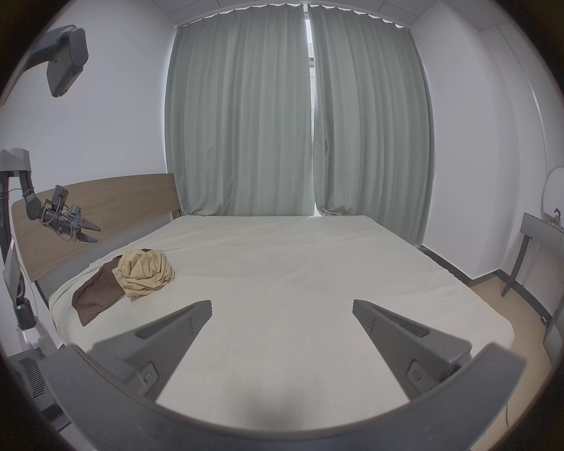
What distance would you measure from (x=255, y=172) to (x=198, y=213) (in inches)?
29.53

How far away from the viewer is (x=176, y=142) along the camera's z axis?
1238 mm

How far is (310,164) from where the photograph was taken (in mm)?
1312

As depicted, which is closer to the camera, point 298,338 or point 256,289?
point 298,338

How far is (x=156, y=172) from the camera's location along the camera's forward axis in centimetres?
120.1

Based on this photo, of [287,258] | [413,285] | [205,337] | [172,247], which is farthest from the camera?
[172,247]

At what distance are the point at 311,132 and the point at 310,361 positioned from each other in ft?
4.939

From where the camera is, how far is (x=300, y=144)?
1251mm

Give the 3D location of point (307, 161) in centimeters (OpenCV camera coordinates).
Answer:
(23.4, -58.0, 129.1)

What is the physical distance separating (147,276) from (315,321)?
616 mm

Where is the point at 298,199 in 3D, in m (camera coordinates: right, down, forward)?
(0.159, -0.248, 1.429)

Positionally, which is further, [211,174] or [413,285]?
[211,174]

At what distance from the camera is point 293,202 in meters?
1.445

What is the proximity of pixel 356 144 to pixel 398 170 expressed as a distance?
517 mm

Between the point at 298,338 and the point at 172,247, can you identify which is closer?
the point at 298,338

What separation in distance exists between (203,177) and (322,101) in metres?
1.340

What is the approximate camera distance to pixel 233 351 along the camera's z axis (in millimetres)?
283

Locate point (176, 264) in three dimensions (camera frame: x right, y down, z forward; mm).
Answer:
(-501, 183, 629)

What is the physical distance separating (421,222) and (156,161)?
9.604ft

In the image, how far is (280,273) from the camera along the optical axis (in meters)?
0.582

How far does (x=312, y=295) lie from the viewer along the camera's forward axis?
1.507ft

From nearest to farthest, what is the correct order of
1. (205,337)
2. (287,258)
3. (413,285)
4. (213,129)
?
(205,337)
(413,285)
(287,258)
(213,129)

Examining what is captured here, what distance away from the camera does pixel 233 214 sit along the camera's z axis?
1.502 m
